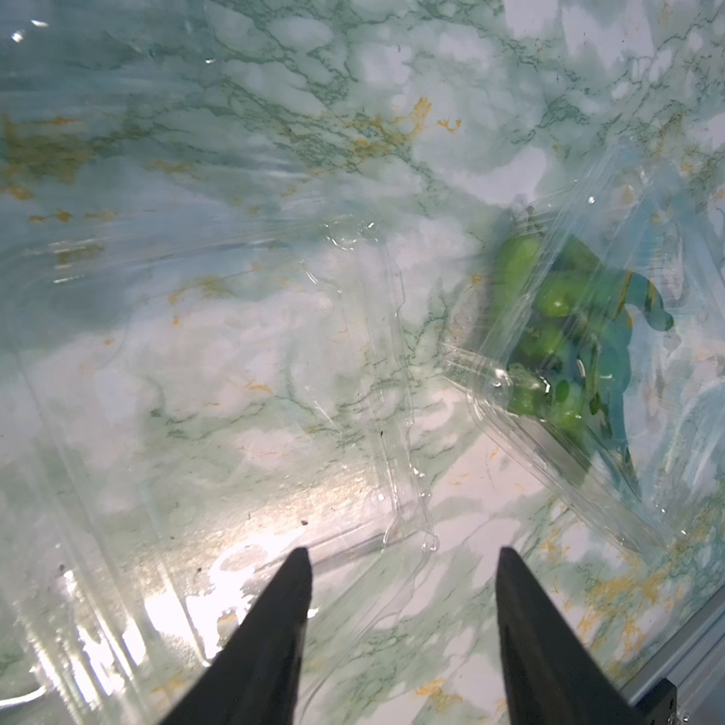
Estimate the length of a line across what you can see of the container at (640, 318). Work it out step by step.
Actual size: about 22.5 cm
Edges: (547, 485), (685, 193)
Size in the image = sqrt((685 - 547)^2 + (485 - 193)^2) = 323 px
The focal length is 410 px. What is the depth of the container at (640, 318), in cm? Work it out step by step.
Depth = focal length * actual size / size in the image = 410 * 22.5 / 323 = 28.6 cm
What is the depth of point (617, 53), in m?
0.245
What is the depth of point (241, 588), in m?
0.173
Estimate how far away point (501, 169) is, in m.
0.213
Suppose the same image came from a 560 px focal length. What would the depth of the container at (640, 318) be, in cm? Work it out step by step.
Depth = focal length * actual size / size in the image = 560 * 22.5 / 323 = 39.0 cm
